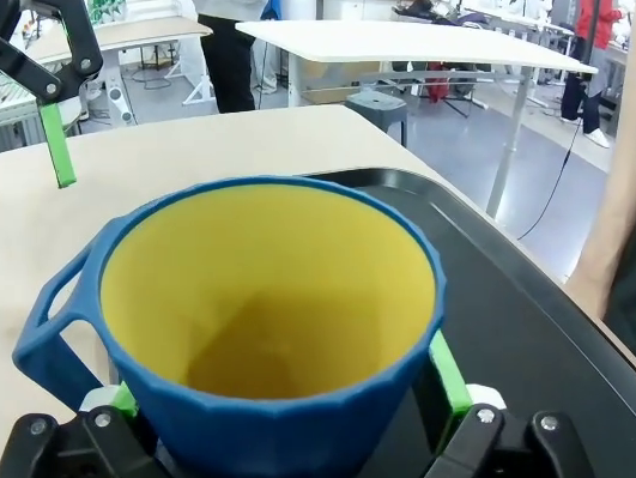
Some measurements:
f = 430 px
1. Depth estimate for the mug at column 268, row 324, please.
5.7 inches
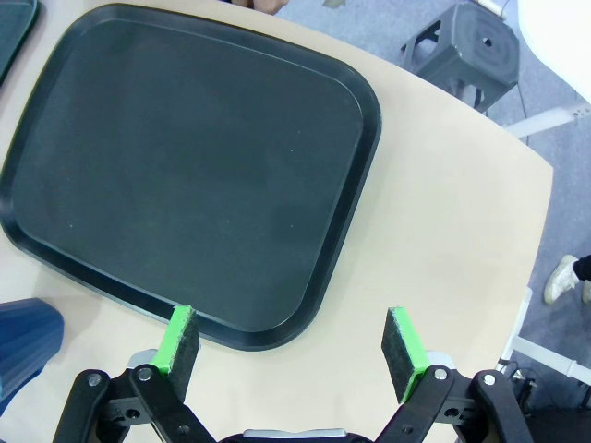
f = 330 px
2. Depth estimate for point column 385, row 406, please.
11.9 inches
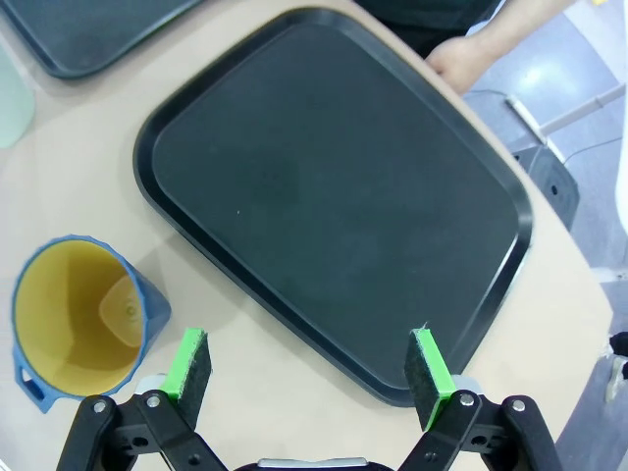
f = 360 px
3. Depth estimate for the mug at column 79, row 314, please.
8.0 inches
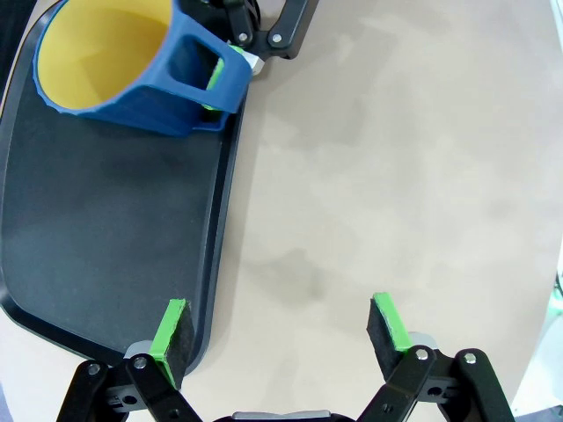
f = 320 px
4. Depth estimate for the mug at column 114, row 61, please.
6.1 inches
